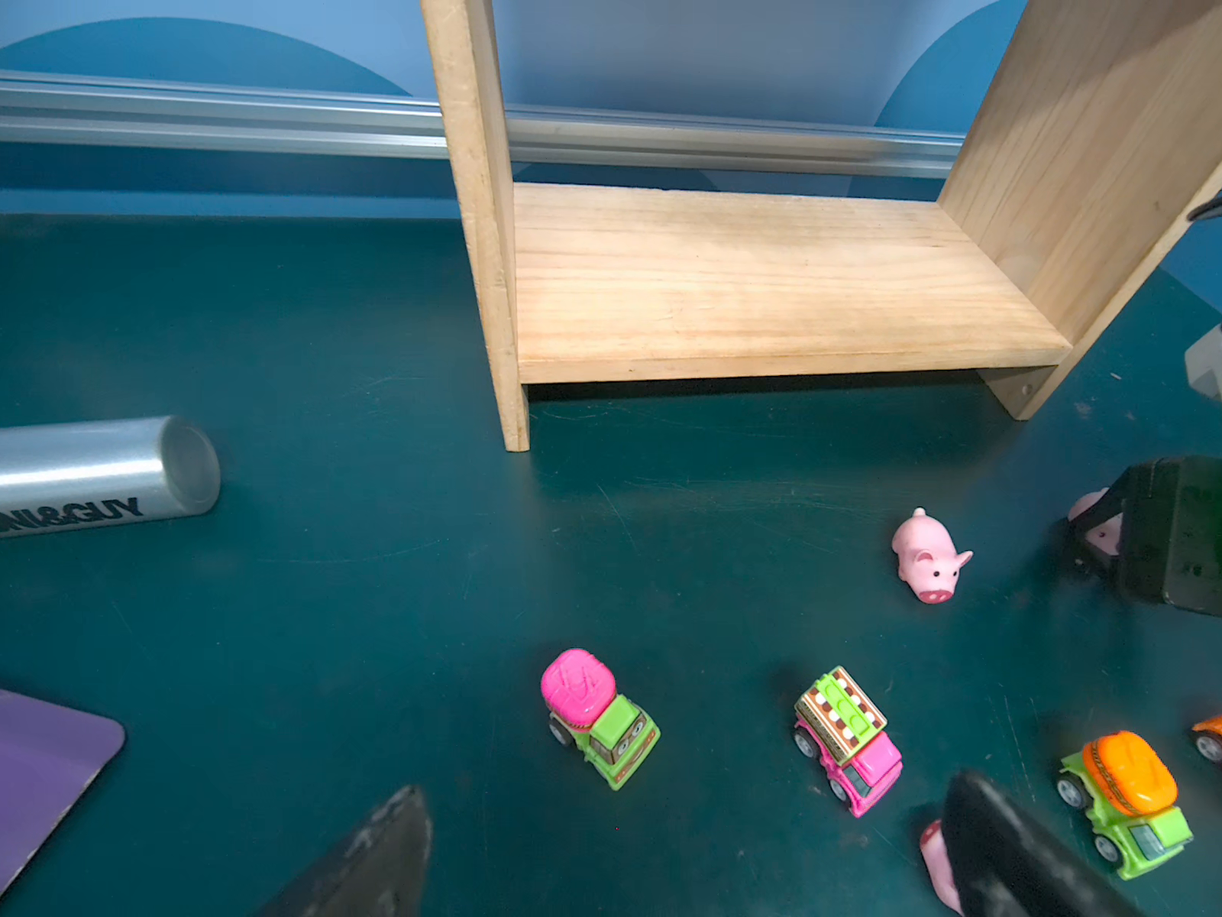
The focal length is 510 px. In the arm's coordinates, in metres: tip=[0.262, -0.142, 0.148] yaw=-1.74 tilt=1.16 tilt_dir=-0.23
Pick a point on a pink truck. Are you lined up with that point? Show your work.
Pink truck: at (838, 717)
Where the gripper would land if lowered straight down: (625, 890)
Offset right in the image ≈ 0.085 m
Offset up in the image ≈ 0.053 m
Image right, in the arm's axes = (cos(yaw), sin(yaw)) = (cos(-1.74), sin(-1.74)) = (-0.168, -0.986)
Image up, in the arm's axes = (-sin(yaw), cos(yaw)) = (0.986, -0.168)
Move = offset right · image right + offset up · image up = 0.085 · (-0.168, -0.986) + 0.053 · (0.986, -0.168) = (0.038, -0.093) m
Target = tip + move = (0.262, -0.142) + (0.038, -0.093) = (0.300, -0.235) m
Length of the move = √(0.038² + (-0.093)²) = 0.100 m
Lined up (within 0.02 m)? 0.100 ≥ 0.02, so no
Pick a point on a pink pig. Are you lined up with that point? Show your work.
Pink pig: at (929, 562)
Where the gripper would land if lowered straight down: (625, 890)
Offset right in the image ≈ 0.161 m
Offset up in the image ≈ 0.139 m
Image right, in the arm's axes = (cos(yaw), sin(yaw)) = (cos(-1.74), sin(-1.74)) = (-0.168, -0.986)
Image up, in the arm's axes = (-sin(yaw), cos(yaw)) = (0.986, -0.168)
Move = offset right · image right + offset up · image up = 0.161 · (-0.168, -0.986) + 0.139 · (0.986, -0.168) = (0.110, -0.182) m
Target = tip + move = (0.262, -0.142) + (0.110, -0.182) = (0.372, -0.324) m
Length of the move = √(0.110² + (-0.182)²) = 0.213 m
Lined up (within 0.02 m)? 0.213 ≥ 0.02, so no
